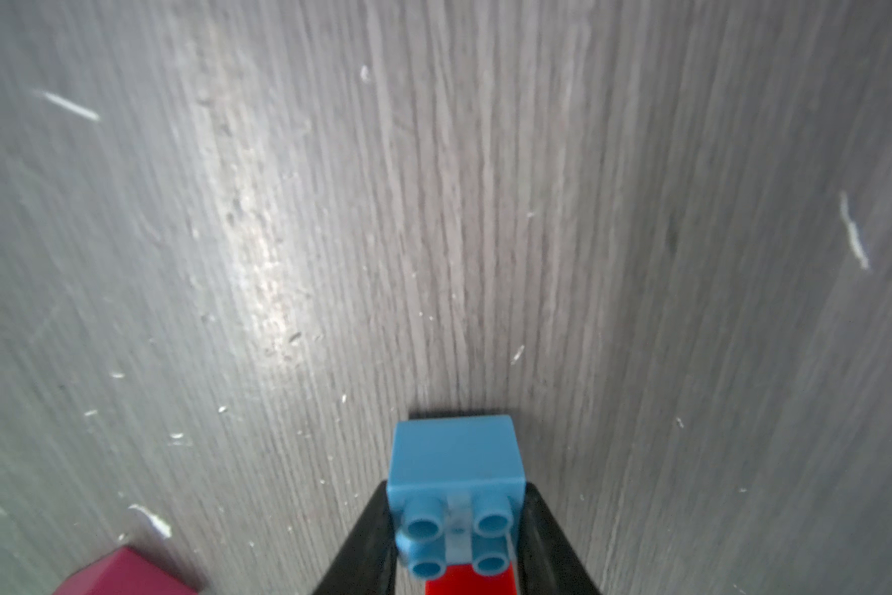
Question: Compute the depth of the pink square brick at [119, 581] in camera coordinates. Round it.
Answer: Roughly 0.11 m.

Question: Which side of the fingers is the pink square brick at [119, 581] on, and how far over? Round it.
Answer: 0.11 m left.

Question: In the wrist view, how should the gripper be shifted to sit in line with the light blue brick at [455, 486]? Round it.
Answer: 0.00 m left; 0.02 m up.

Question: Which vertical way does the arm shift, in its camera's picture, to aim straight at the pink square brick at [119, 581]?
Answer: Down.

